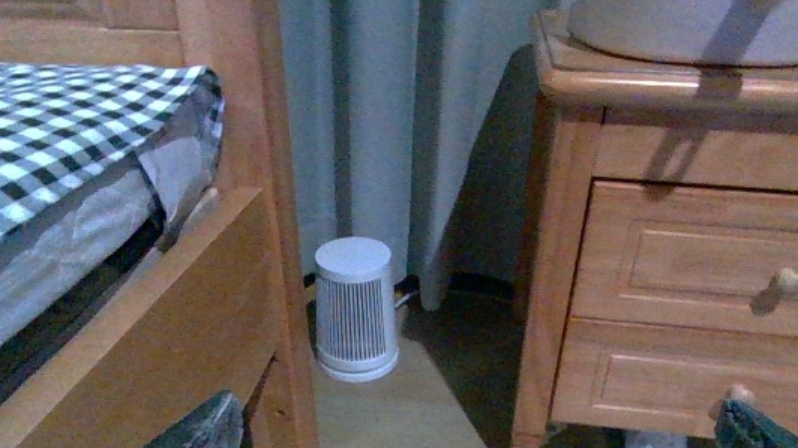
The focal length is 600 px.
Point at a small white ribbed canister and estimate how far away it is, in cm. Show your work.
Position in the image: (353, 306)
Endpoints: (315, 309), (393, 309)
Size in pixels = 393 - 315 = 78 px
True size ~ 11.4 cm
Distance from the camera = focal length * true size / size in pixels = 600 * 11.4 / 78 = 87.7 cm
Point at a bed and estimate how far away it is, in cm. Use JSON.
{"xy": [50, 134], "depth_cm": 30.8}
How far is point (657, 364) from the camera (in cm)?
57.7
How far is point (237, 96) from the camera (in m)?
0.449
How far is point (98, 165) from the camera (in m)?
0.317
